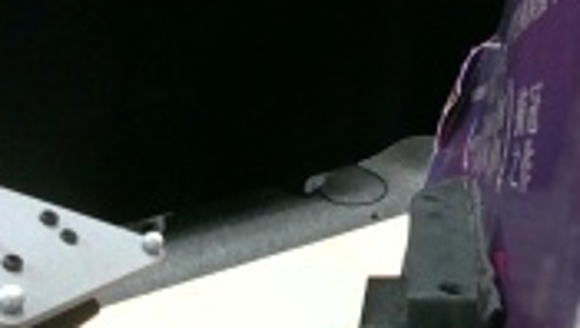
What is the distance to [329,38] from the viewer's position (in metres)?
1.536

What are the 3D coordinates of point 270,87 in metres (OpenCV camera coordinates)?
(-0.032, -0.156, 1.528)

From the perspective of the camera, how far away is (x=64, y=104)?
1.349m

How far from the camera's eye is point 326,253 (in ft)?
1.618

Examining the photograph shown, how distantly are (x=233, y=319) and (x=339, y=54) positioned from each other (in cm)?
118.2

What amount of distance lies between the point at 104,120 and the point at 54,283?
1241mm

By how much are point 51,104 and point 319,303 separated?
1.005 m

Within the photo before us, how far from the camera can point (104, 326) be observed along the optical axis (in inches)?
17.46

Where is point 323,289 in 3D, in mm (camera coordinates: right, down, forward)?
(22, 79, 454)

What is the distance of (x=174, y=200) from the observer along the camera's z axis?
5.072 ft

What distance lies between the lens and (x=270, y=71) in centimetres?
151.1

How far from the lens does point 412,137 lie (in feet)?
5.876

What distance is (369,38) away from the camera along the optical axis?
157.9cm

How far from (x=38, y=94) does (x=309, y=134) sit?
553 millimetres

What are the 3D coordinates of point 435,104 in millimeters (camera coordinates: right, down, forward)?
(358, -147, 1737)

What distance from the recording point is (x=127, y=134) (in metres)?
1.433
